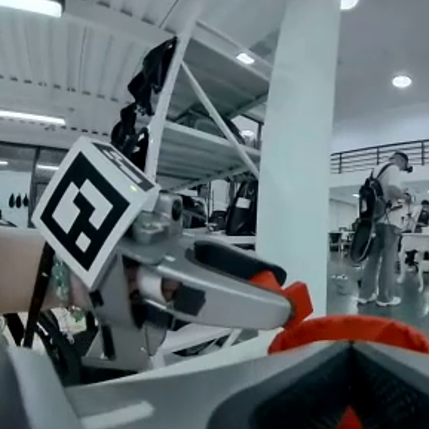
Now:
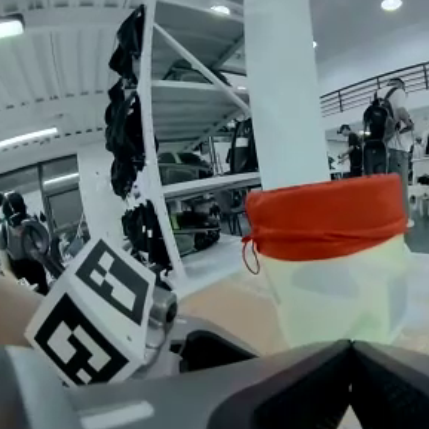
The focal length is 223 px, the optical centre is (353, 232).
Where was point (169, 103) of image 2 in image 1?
[178, 145]
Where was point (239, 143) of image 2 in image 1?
[241, 203]
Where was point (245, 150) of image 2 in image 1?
[245, 212]
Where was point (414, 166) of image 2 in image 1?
[404, 240]
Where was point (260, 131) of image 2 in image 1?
[264, 198]
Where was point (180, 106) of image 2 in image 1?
[188, 149]
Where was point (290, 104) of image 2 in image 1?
[300, 178]
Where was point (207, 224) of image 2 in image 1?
hidden
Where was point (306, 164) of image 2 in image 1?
[305, 240]
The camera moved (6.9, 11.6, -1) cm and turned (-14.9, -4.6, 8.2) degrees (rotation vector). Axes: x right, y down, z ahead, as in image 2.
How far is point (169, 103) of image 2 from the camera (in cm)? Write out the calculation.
Match in image 1: (178, 145)
Lens distortion: too large to triangulate
Depth by eye ≈ 78.8 cm
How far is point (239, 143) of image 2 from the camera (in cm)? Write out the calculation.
Match in image 1: (241, 203)
Lens distortion: too large to triangulate
Depth by eye ≈ 100.1 cm
